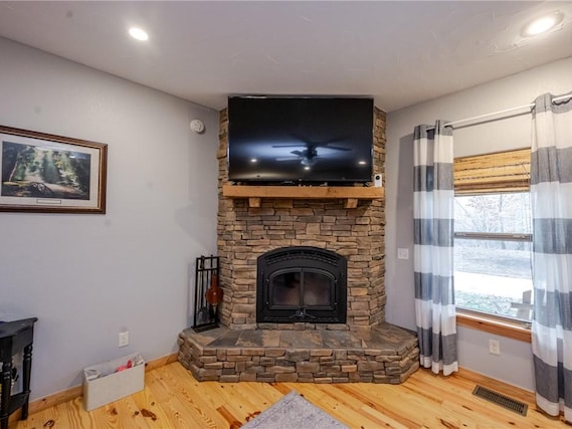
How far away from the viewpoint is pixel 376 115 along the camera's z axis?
2574 mm

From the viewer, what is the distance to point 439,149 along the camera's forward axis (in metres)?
2.17

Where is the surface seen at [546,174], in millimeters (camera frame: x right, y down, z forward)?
(1766, -273, 1709)

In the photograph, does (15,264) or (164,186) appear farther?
(164,186)

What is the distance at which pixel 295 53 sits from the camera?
176 centimetres

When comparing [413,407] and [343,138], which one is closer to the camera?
[413,407]

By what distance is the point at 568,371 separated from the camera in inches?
63.8

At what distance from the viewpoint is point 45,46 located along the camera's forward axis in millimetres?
1804

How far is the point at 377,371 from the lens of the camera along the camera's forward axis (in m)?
2.09

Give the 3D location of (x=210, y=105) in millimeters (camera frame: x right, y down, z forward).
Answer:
(-746, -1086, 2654)

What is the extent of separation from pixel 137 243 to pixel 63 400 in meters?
1.17

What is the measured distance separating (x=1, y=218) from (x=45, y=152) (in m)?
0.49

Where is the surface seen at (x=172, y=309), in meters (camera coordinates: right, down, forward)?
(-1.04, 0.88, 2.47)

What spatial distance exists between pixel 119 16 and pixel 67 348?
7.22 feet

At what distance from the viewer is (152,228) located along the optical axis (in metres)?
2.35

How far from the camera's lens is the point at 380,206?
2.59 meters

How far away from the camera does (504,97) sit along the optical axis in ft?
6.52

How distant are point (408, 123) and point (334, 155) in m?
0.88

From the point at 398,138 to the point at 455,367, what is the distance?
212cm

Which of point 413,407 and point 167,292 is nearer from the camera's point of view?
point 413,407

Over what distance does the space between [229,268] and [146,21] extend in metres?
1.94
